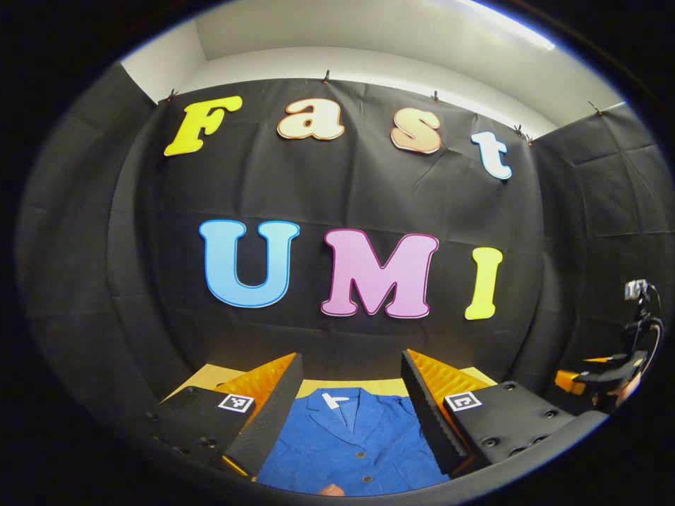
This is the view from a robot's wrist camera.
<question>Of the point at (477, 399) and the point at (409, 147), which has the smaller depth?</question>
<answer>point at (477, 399)</answer>
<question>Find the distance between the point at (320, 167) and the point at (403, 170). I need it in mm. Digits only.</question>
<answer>287</answer>
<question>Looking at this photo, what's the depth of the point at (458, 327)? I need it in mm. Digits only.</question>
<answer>718</answer>
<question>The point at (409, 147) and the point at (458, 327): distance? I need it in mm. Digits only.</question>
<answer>790</answer>
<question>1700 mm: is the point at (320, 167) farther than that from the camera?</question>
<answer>no</answer>
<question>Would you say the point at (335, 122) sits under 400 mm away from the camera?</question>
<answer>no</answer>
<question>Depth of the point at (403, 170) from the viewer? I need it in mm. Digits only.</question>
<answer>715</answer>
